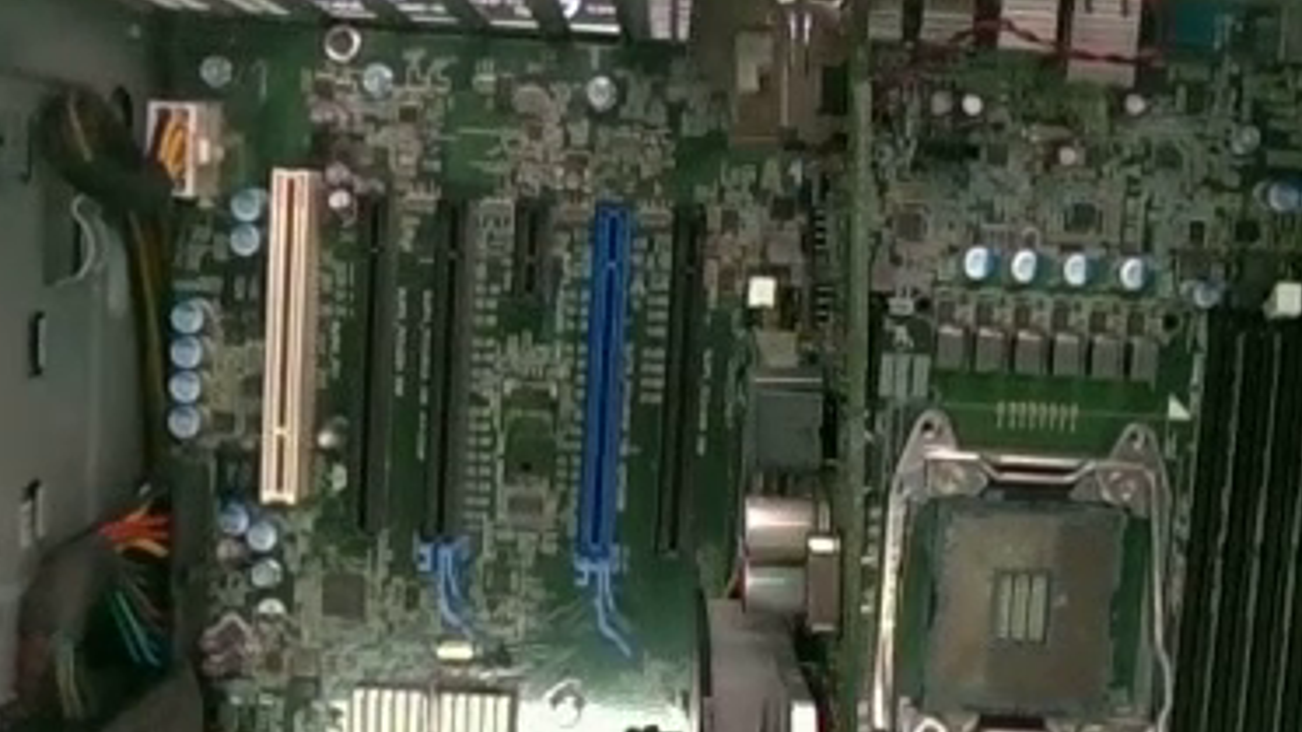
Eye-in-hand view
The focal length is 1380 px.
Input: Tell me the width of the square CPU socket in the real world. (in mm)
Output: About 52 mm.
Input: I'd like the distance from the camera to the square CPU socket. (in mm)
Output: About 371 mm.
